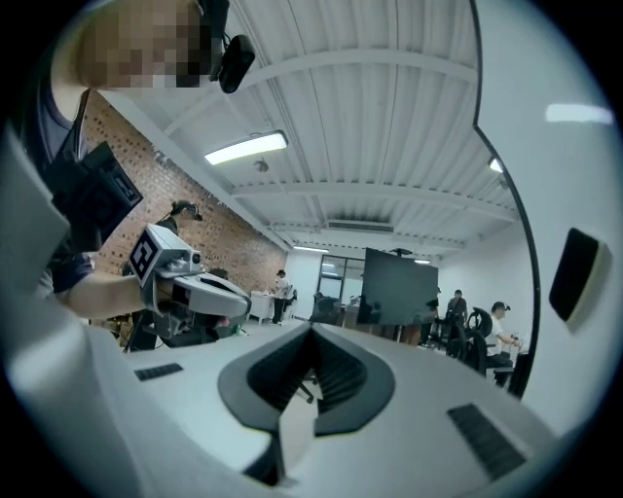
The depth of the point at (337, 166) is 199.3 cm.
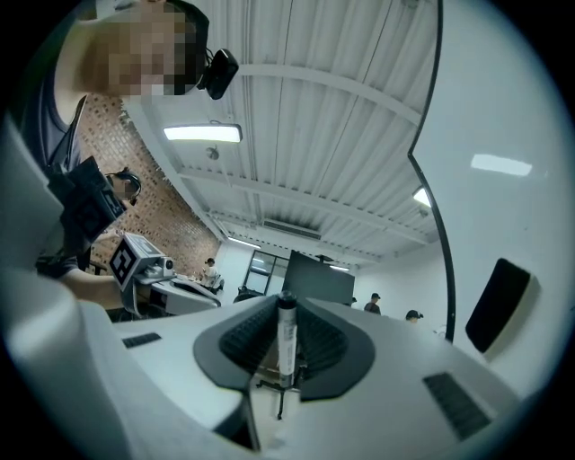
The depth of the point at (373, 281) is 378.0 cm.
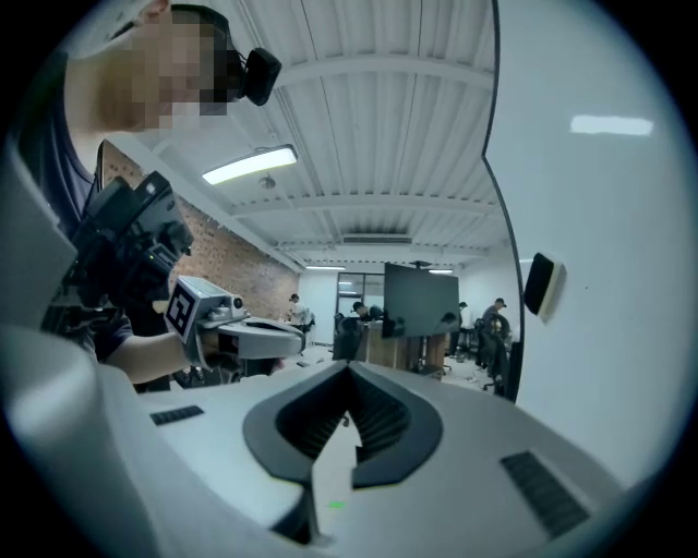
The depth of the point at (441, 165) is 165.4 cm.
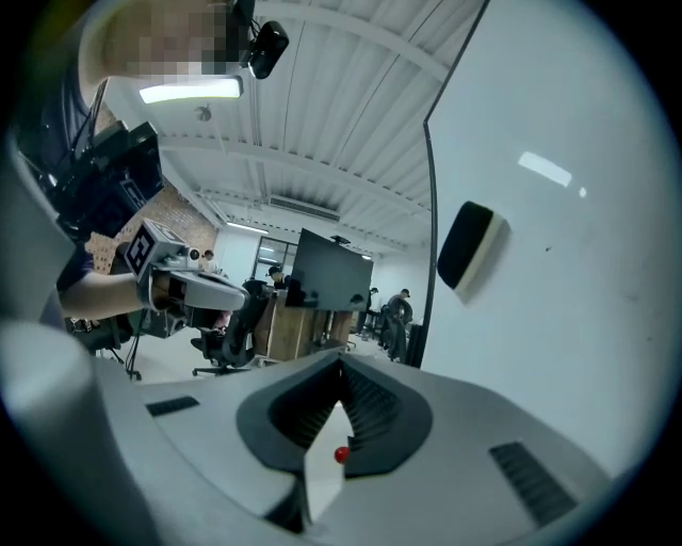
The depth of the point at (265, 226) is 407.2 cm.
